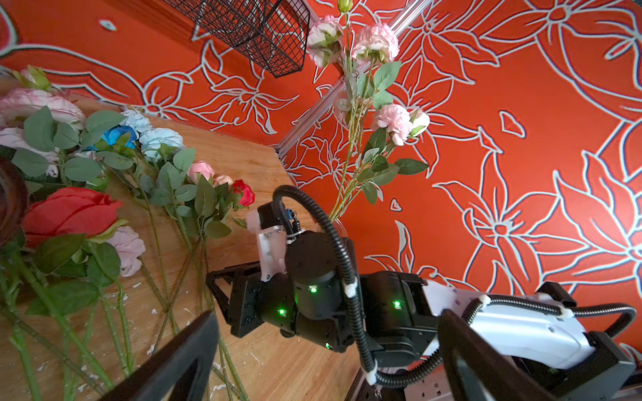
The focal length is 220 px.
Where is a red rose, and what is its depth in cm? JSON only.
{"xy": [77, 211], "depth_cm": 24.0}
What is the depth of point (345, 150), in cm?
82.8
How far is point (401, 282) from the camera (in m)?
0.27
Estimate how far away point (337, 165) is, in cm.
84.2
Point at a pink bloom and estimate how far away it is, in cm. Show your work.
Location: (391, 117)
Edge pixels: (376, 111), (409, 132)
Size in the image = √((409 − 376)² + (132 − 111)²) = 39 px
Actual size ≈ 6.8 cm
Distance = focal length × actual size / size in the image = 220 × 6.8 / 39 = 38.4 cm
